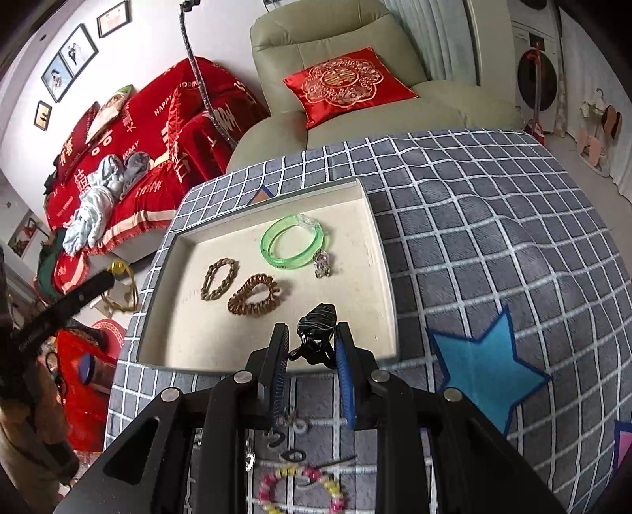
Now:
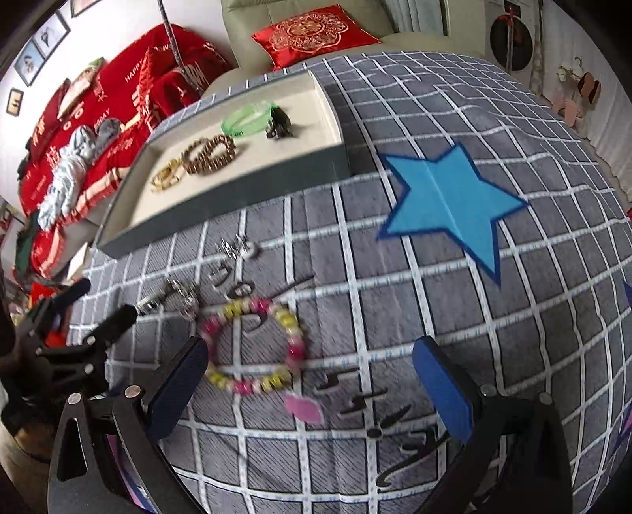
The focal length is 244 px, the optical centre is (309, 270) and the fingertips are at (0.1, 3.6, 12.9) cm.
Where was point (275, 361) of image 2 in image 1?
[320, 507]
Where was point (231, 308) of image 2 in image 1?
[286, 469]
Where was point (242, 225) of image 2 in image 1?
[293, 394]
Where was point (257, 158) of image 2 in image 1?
[302, 307]
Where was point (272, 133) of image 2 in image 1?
[317, 272]
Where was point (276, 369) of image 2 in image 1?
[321, 512]
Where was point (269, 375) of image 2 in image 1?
out of view
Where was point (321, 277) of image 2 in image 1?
[361, 458]
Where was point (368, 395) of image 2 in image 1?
out of view
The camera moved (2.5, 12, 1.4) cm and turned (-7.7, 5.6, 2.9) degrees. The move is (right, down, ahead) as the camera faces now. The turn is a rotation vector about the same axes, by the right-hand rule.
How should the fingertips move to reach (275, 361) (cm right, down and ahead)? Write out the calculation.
Match in image 1: (320, 507)
Lens distortion: too large to triangulate
Estimated depth ≈ 13.7 cm
Right of the camera ≈ -2.0 cm
Down from the camera ≈ 5.4 cm
Offset = (right, down, depth) - fingertips = (-2.0, 5.4, 13.7) - (0.1, 3.6, 12.9) = (-2.1, 1.8, 0.8) cm
Is that point where the fingertips would close? no
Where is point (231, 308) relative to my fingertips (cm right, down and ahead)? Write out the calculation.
Match in image 1: (286, 469)
Lens distortion: too large to triangulate
Estimated depth ≈ 15.7 cm
Right of the camera ≈ -5.2 cm
Down from the camera ≈ 2.6 cm
Offset = (right, down, depth) - fingertips = (-5.2, 2.6, 15.7) - (0.1, 3.6, 12.9) = (-5.3, -1.0, 2.8) cm
Is that point where the fingertips would close? no
